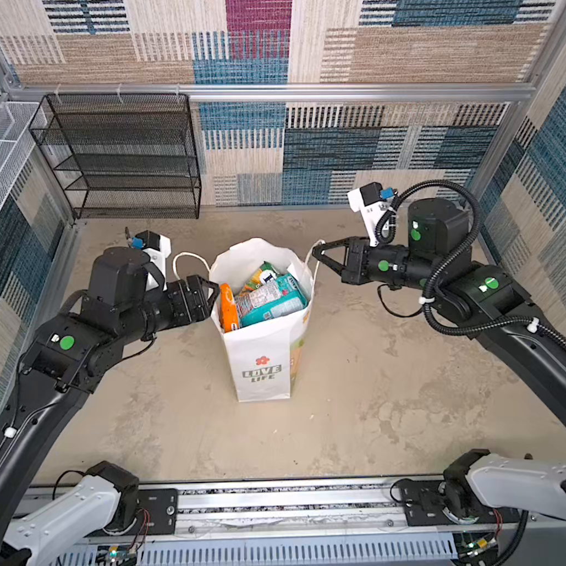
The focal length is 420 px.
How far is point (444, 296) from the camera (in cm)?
50.6
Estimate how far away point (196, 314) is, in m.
0.60
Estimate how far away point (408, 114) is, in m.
1.07
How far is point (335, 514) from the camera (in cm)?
75.0
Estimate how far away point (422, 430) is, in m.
0.84
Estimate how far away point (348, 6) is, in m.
0.85
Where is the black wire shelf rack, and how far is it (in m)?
(114, 155), 1.124 m
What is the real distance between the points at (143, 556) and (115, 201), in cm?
88.1
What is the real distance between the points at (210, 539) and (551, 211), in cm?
97.9
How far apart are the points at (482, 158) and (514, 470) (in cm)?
85.9
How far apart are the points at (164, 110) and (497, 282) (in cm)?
82.3
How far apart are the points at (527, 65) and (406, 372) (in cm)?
75.6
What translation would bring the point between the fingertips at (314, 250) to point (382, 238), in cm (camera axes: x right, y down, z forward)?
8.5, -1.8, -8.2
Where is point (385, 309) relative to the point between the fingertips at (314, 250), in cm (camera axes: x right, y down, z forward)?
9.6, 8.6, -6.6
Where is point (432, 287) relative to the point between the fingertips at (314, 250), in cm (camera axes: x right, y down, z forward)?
12.2, 4.5, -16.7
